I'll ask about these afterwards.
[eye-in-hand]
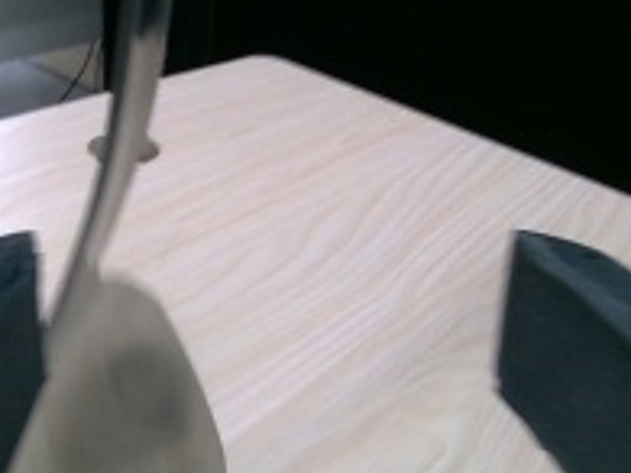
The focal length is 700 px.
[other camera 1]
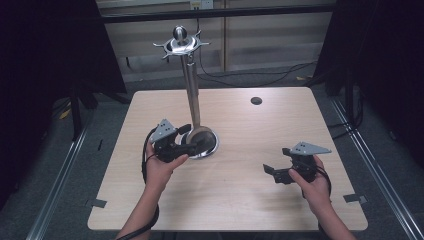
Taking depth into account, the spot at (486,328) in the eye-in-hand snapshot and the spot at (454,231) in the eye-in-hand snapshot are 9.2cm apart.
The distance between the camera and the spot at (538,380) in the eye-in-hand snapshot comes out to 9.5cm.
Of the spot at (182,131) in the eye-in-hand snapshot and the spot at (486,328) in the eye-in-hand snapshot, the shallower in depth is the spot at (486,328) in the eye-in-hand snapshot.
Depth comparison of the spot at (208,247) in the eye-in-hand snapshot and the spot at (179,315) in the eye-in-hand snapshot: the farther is the spot at (208,247) in the eye-in-hand snapshot.
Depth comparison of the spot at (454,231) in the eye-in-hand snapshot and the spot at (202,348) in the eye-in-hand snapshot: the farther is the spot at (454,231) in the eye-in-hand snapshot.
